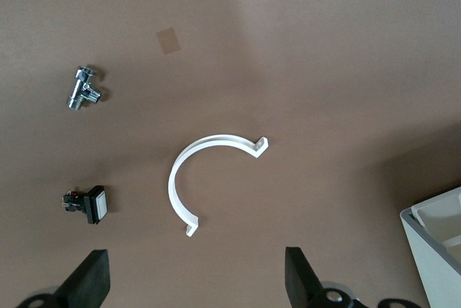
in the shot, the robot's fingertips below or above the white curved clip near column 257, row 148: below
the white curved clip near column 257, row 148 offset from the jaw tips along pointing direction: 27.6 centimeters
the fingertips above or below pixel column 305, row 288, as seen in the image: above
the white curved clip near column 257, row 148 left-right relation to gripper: right
